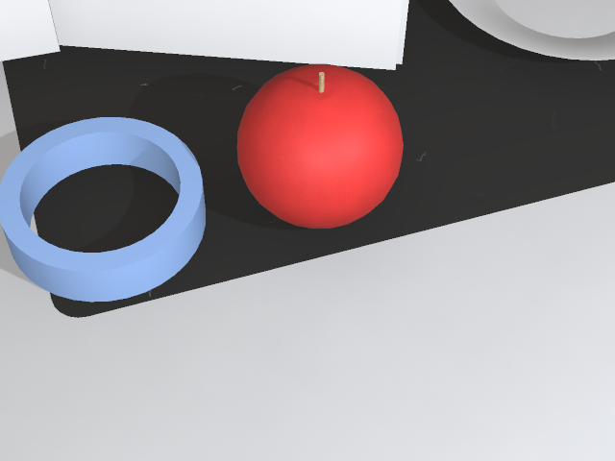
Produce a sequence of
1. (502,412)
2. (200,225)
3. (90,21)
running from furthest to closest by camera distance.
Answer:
(90,21) → (200,225) → (502,412)

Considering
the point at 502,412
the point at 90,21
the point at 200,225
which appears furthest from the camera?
the point at 90,21

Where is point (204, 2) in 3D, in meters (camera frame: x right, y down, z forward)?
(-0.056, -0.123, 0.552)

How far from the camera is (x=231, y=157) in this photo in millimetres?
534

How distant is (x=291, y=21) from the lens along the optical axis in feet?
1.826

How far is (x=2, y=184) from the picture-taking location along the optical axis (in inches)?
19.24

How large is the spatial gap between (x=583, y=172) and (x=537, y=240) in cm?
5.4

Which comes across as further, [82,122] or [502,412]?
[82,122]

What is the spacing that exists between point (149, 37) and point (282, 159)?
163 millimetres

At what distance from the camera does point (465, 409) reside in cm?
44.3

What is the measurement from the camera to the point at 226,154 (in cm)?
53.5

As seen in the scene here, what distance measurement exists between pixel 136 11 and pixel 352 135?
0.576 feet

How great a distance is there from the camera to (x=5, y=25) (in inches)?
21.89

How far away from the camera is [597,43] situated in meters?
0.576

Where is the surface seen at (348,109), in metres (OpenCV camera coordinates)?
(0.018, -0.054, 0.456)

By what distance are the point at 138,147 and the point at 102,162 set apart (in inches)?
0.98

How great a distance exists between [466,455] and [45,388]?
18.4cm

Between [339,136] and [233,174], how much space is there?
0.092 meters

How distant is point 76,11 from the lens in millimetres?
566

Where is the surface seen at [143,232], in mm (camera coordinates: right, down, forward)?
(-80, 1, 502)

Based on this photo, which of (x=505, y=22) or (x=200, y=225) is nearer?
(x=200, y=225)

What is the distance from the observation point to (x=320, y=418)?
440mm
